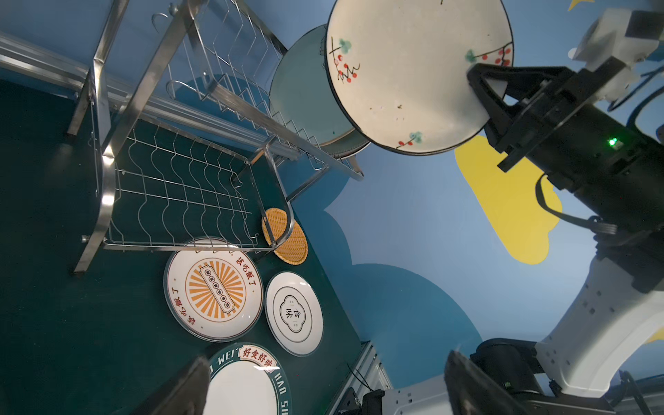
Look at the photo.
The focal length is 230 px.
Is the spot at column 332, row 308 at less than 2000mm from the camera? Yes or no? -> yes
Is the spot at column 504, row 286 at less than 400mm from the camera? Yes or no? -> no
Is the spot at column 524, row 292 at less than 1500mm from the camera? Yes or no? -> yes
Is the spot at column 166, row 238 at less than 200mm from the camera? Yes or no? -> no
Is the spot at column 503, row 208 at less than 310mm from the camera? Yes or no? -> no
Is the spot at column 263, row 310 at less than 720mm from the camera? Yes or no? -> yes
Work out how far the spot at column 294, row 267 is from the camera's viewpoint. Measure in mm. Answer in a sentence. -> In camera coordinates, the spot at column 294, row 267 has a depth of 676mm.
